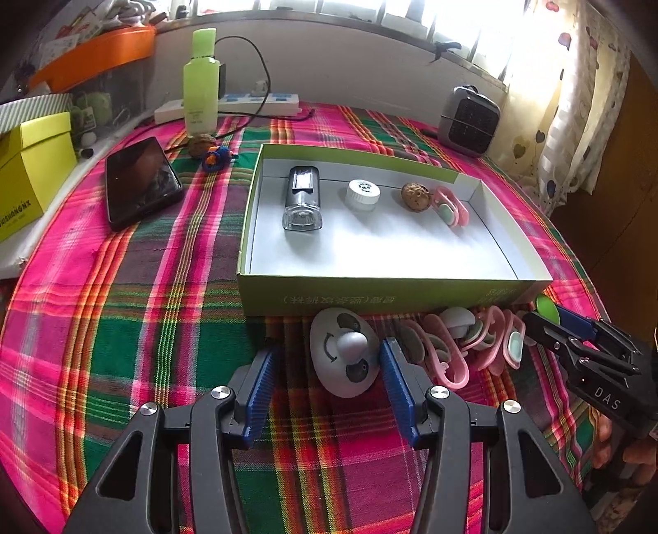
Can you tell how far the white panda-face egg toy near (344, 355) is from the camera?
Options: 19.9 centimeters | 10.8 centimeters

10.8 centimeters

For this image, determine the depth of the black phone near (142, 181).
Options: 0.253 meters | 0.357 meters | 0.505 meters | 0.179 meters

0.179 meters

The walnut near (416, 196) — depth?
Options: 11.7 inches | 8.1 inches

8.1 inches

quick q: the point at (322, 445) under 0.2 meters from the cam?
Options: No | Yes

Yes

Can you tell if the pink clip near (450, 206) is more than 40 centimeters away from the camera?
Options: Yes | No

No

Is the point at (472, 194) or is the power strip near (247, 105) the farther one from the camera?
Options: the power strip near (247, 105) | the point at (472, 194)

the power strip near (247, 105)

